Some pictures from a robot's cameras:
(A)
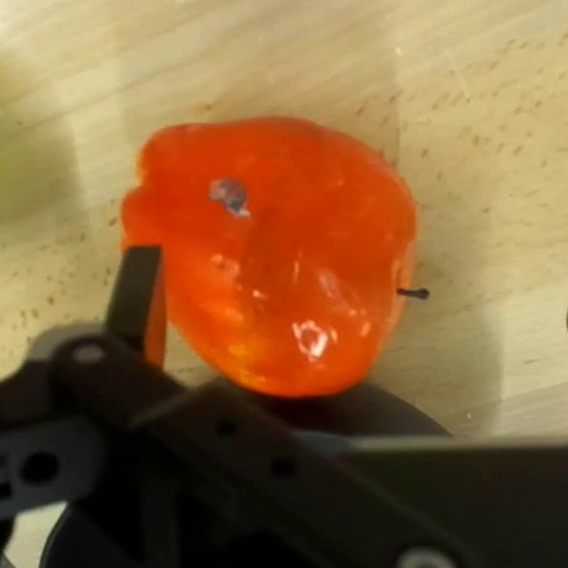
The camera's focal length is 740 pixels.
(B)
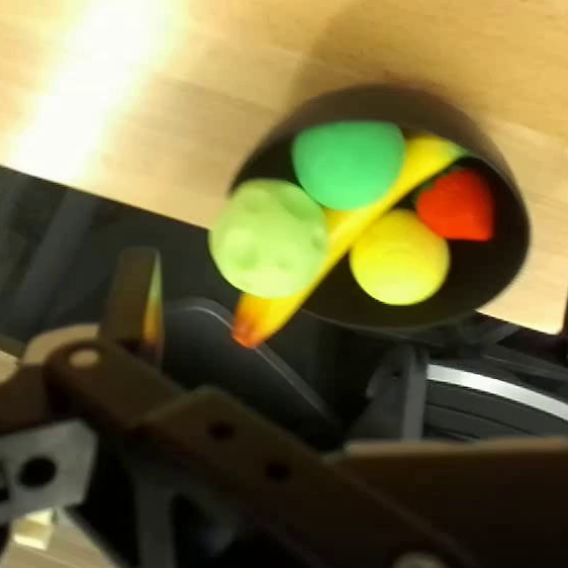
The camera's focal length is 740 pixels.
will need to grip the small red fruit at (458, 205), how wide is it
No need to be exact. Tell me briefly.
Best guess: 2 inches.
